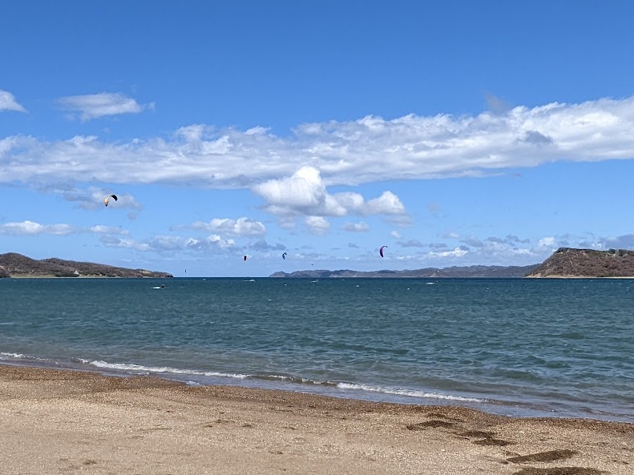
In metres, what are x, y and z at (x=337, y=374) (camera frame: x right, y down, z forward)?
(0.61, 4.29, 22.77)

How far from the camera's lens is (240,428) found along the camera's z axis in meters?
12.9

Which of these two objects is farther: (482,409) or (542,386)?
(542,386)

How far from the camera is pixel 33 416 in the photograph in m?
13.5

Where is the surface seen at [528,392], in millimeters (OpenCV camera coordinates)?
(5535, 4129, 19712)

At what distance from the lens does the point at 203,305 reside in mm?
74787

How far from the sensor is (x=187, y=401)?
52.5 ft

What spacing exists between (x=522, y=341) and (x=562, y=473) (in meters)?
23.9

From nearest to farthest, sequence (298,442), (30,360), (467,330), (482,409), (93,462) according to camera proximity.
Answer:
(93,462)
(298,442)
(482,409)
(30,360)
(467,330)

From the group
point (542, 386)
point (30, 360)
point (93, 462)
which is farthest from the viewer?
point (30, 360)

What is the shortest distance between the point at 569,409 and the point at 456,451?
666 centimetres

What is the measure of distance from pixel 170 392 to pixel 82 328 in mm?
25334

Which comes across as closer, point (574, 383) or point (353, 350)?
point (574, 383)

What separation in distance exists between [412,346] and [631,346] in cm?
919

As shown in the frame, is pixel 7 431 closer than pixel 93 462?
No

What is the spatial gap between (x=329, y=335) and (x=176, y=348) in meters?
9.56

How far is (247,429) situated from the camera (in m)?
12.9

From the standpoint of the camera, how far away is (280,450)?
11.2 m

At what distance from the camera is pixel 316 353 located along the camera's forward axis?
28.3m

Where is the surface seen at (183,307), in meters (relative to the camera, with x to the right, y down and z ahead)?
(-12.72, 6.85, 69.28)

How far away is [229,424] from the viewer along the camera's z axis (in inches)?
525

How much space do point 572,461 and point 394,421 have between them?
161 inches

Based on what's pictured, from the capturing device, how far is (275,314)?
57.4 m
